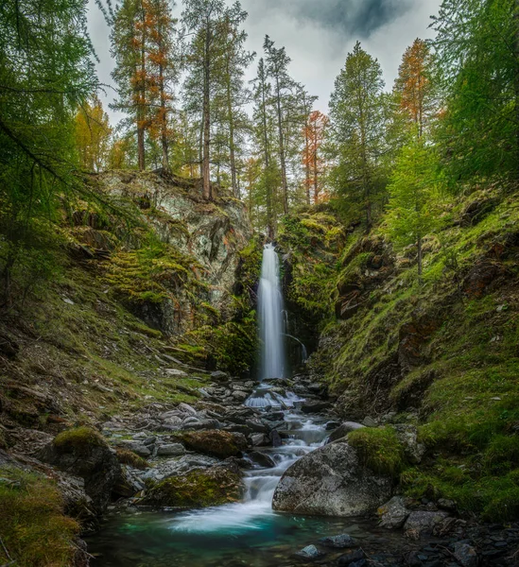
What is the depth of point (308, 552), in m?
4.133
